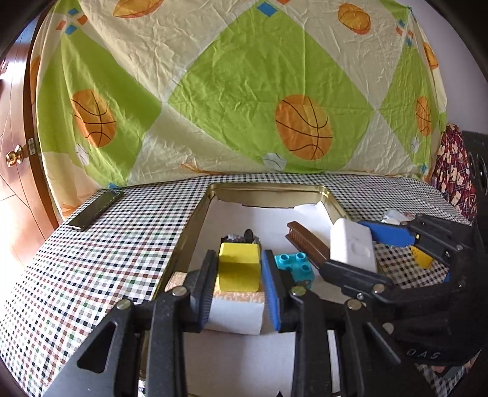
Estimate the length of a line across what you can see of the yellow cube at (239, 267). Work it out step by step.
Real span ≈ 3.6 cm
Edge pixels: (239, 242), (239, 292)
Span in the image = 292 - 242 = 50 px
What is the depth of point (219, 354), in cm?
11.6
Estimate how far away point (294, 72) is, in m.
0.32
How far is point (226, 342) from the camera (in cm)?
12.7
